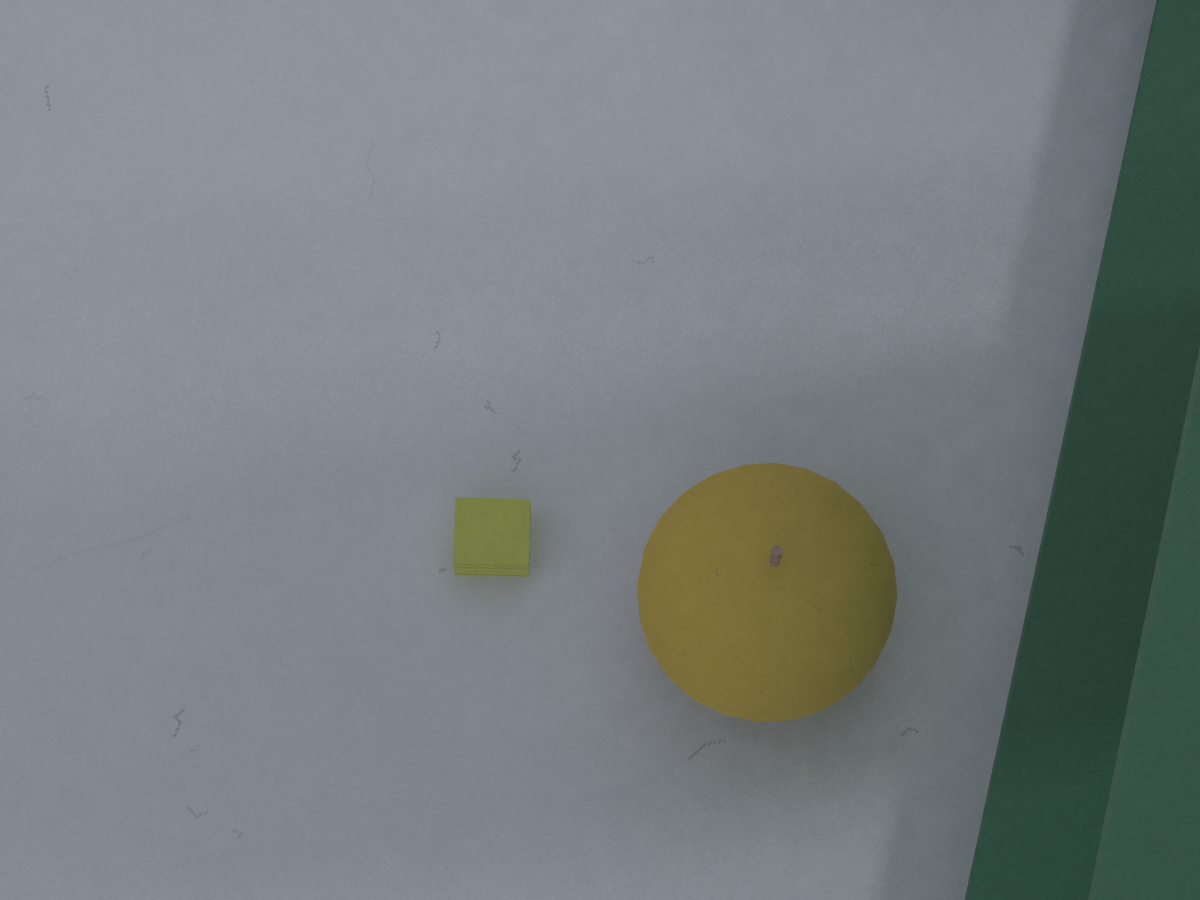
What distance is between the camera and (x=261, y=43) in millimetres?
810

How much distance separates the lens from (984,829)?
744 millimetres

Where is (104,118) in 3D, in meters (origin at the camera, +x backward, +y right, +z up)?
(-0.804, -0.128, 0.086)

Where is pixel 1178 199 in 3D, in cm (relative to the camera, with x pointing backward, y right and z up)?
(-79.2, 14.7, 6.4)

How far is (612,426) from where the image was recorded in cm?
78.1

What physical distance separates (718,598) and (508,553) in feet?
0.224

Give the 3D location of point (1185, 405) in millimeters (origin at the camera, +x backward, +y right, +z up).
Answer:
(-776, 146, 11)

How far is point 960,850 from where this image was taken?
75.1cm

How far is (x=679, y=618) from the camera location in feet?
2.356

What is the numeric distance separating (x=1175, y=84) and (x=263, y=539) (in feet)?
0.857

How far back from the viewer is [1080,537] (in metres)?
0.765

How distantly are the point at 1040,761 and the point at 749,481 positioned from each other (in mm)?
101

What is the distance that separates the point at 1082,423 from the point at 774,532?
0.103m

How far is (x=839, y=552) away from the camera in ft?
2.350

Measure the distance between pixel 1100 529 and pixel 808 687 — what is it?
9.5cm

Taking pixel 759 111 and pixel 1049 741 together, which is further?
pixel 759 111

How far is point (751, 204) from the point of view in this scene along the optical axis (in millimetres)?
799

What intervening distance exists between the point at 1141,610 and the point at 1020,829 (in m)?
0.063

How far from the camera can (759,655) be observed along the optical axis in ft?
2.337
